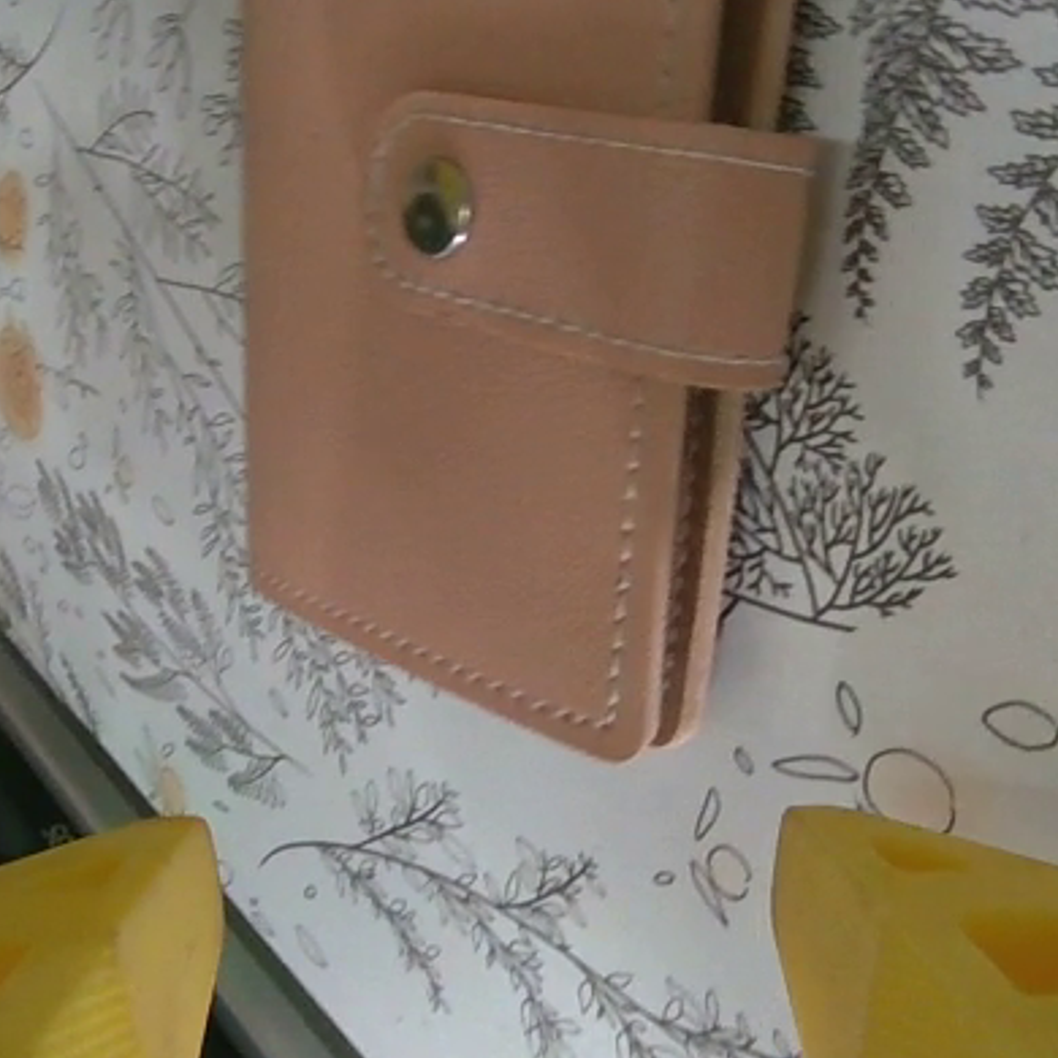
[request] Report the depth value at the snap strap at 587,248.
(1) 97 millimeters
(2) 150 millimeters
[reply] (1) 97 millimeters
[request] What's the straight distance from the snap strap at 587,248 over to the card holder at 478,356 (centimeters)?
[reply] 2.0 centimeters
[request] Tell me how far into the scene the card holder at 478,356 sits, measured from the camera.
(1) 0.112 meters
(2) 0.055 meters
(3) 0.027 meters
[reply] (1) 0.112 meters
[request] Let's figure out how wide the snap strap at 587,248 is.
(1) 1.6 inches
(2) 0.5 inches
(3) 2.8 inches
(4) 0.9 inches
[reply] (4) 0.9 inches
